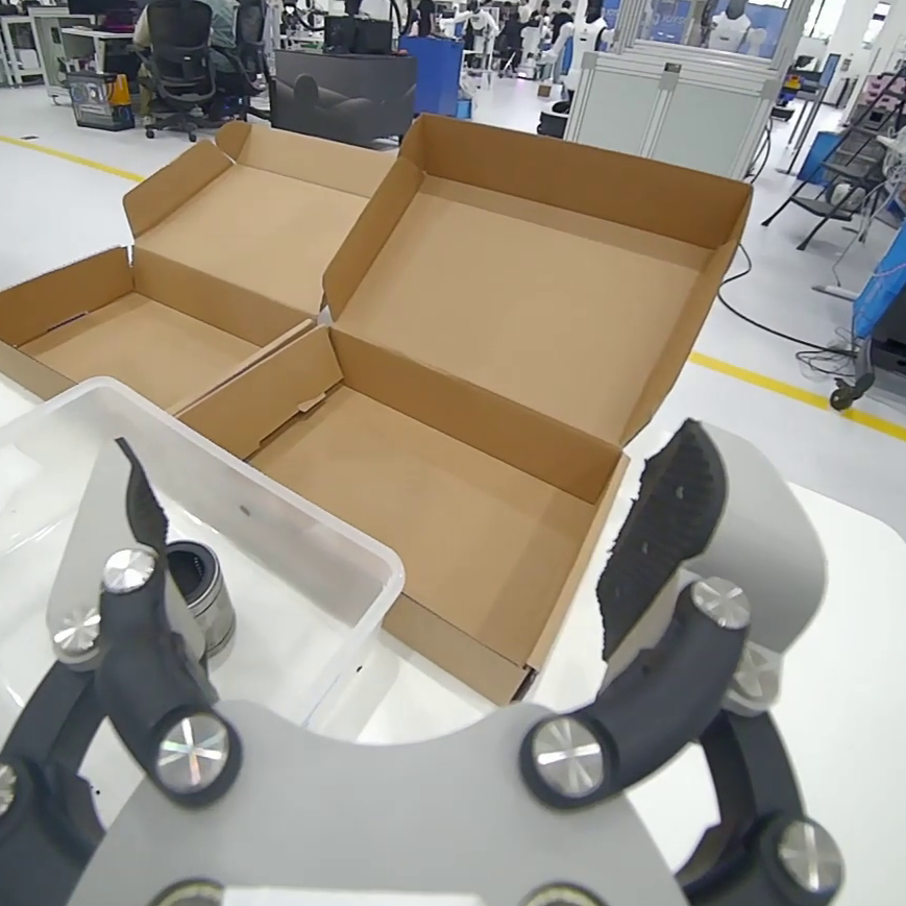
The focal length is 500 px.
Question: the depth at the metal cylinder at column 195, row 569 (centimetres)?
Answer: 31.8

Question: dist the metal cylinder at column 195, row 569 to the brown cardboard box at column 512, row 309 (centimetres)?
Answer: 34.1

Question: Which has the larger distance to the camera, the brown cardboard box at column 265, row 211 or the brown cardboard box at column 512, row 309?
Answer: brown cardboard box at column 265, row 211

